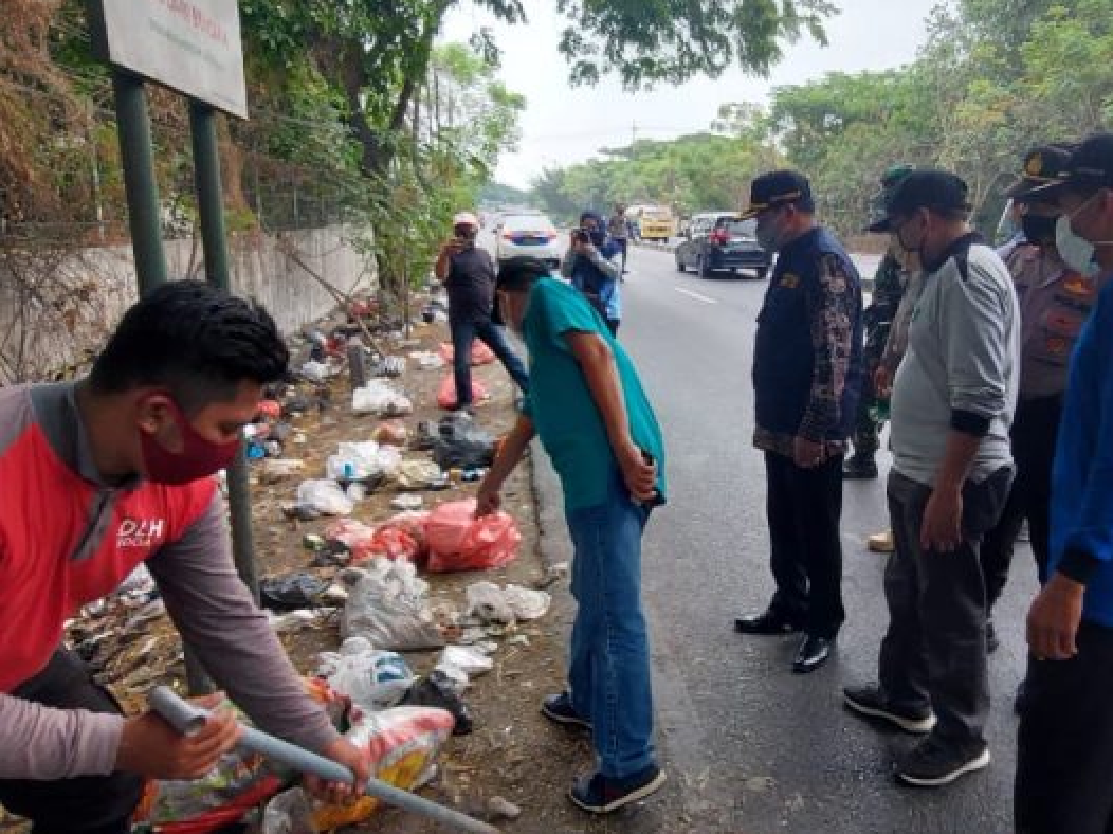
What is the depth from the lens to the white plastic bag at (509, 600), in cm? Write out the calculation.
Opposite edges: (465, 600), (549, 609)
Actual size parallel to the image plane ≈ 34.3 cm
Size in pixels = √((549 − 465)² + (609 − 600)²) = 84 px
Focal length ≈ 900 px
Distance = focal length × actual size / size in pixels = 900 × 34.3 / 84 = 367.5 cm
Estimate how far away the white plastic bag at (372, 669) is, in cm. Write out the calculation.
Opposite edges: (322, 653), (400, 701)
Actual size parallel to the image plane ≈ 29.0 cm
Size in pixels = √((400 − 322)² + (701 − 653)²) = 92 px
Distance = focal length × actual size / size in pixels = 900 × 29.0 / 92 = 283.7 cm
